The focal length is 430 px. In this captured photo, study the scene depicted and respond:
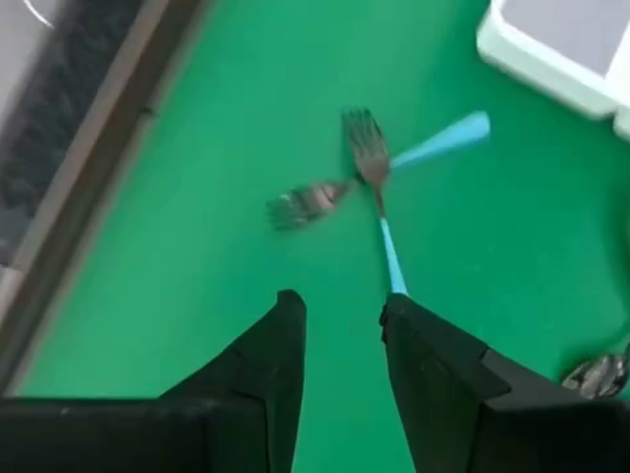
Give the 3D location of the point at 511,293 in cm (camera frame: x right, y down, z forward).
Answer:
(13.8, 4.0, 30.0)

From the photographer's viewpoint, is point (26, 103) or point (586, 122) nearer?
point (26, 103)

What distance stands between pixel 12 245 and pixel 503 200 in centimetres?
32.6

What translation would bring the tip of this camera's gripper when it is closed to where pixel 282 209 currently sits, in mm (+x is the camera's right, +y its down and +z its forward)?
(-30, -38, 172)

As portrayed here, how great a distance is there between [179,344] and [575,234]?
28.8cm

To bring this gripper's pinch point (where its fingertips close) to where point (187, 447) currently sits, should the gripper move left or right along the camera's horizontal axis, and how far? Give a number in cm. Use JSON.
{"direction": "left", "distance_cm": 2.0}

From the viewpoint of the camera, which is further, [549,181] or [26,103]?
[549,181]

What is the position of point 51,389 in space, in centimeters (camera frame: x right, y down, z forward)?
(-16.2, 9.4, 25.7)

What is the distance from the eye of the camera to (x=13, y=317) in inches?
9.59

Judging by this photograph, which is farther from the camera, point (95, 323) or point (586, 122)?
point (586, 122)

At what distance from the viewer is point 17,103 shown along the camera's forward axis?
264mm

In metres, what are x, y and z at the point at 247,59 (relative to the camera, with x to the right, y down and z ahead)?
(-0.045, -0.119, 0.285)

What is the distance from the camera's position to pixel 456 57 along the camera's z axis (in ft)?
0.999

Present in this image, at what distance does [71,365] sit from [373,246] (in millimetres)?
206

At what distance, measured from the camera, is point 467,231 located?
0.298m

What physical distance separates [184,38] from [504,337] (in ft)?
0.979

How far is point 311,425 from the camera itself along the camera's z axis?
276mm

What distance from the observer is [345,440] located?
27.9 cm

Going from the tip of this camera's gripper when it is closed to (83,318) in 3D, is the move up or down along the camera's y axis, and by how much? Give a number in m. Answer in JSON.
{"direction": "down", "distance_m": 0.031}

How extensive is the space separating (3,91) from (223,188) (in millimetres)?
151

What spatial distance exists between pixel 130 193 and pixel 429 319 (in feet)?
0.771

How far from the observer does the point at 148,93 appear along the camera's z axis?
271mm

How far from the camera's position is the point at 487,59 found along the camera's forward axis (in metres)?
0.305

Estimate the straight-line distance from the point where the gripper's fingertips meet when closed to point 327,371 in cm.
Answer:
18.4

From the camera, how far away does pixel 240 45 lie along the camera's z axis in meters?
0.285
